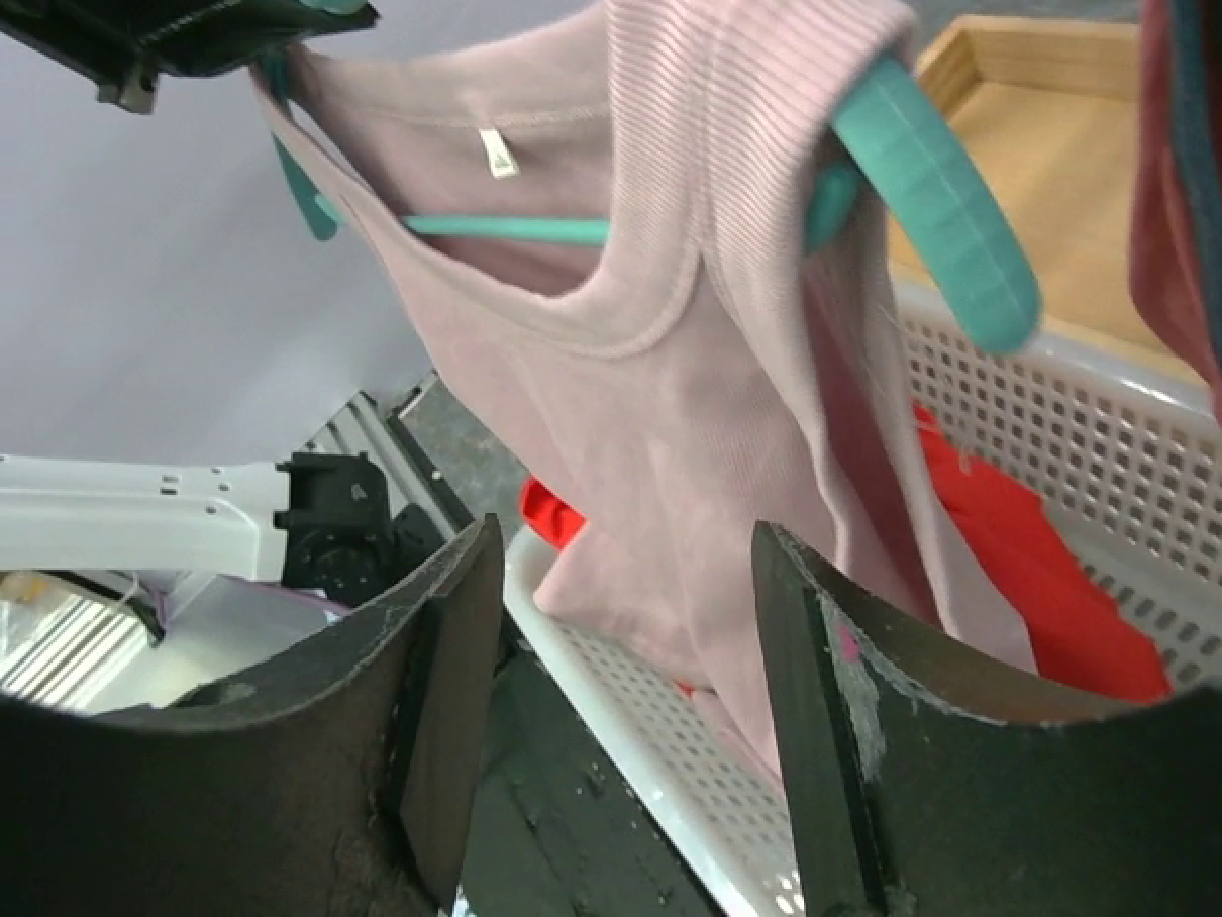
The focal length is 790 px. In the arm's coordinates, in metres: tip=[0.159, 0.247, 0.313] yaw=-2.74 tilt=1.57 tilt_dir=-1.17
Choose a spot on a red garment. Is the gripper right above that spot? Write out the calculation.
Red garment: at (1027, 574)
Going straight down, the gripper lands at: (954, 854)
Gap right in the image ≈ 0.067 m
Gap up in the image ≈ 0.092 m
Image right, in the arm's axes = (cos(yaw), sin(yaw)) = (cos(-2.74), sin(-2.74)) = (-0.920, -0.391)
Image up, in the arm's axes = (-sin(yaw), cos(yaw)) = (0.391, -0.920)
Move = gap right × image right + gap up × image up = 0.067 × (-0.920, -0.391) + 0.092 × (0.391, -0.920) = (-0.026, -0.111) m
New position = tip + move = (0.159, 0.247) + (-0.026, -0.111) = (0.133, 0.136) m
Length of the move = √((-0.026)² + (-0.111)²) = 0.114 m
Lined up (within 0.02 m)? 0.114 ≥ 0.02, so no
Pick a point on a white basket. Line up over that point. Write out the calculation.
White basket: at (1128, 473)
Going straight down, the gripper lands at: (954, 854)
Gap right in the image ≈ 0.121 m
Gap up in the image ≈ 0.129 m
Image right, in the arm's axes = (cos(yaw), sin(yaw)) = (cos(-2.74), sin(-2.74)) = (-0.920, -0.391)
Image up, in the arm's axes = (-sin(yaw), cos(yaw)) = (0.391, -0.920)
Move = gap right × image right + gap up × image up = 0.121 × (-0.920, -0.391) + 0.129 × (0.391, -0.920) = (-0.061, -0.166) m
New position = tip + move = (0.159, 0.247) + (-0.061, -0.166) = (0.098, 0.081) m
Length of the move = √((-0.061)² + (-0.166)²) = 0.177 m
Lined up already (within 0.02 m)? 0.177 ≥ 0.02, so no
